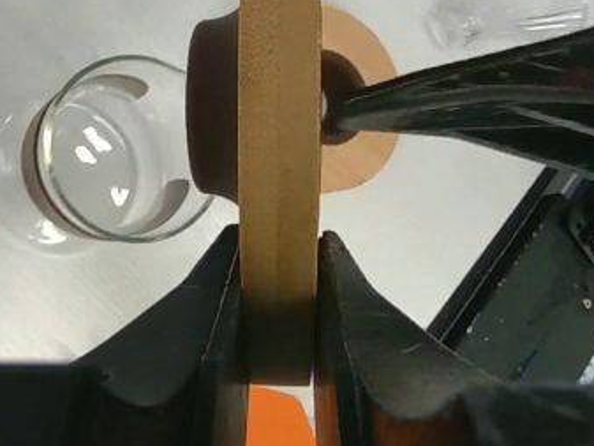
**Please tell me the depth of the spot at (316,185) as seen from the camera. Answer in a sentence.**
Along the camera's viewing axis, the spot at (316,185) is 10.0 centimeters out.

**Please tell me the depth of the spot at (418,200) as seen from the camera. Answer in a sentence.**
Along the camera's viewing axis, the spot at (418,200) is 50.3 centimeters out.

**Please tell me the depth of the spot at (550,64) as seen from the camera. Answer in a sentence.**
Along the camera's viewing axis, the spot at (550,64) is 12.6 centimeters out.

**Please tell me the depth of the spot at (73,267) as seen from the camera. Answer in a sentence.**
Along the camera's viewing axis, the spot at (73,267) is 37.5 centimeters out.

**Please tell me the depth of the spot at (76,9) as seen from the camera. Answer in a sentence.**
Along the camera's viewing axis, the spot at (76,9) is 37.6 centimeters out.

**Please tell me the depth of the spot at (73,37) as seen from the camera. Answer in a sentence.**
Along the camera's viewing axis, the spot at (73,37) is 37.6 centimeters out.

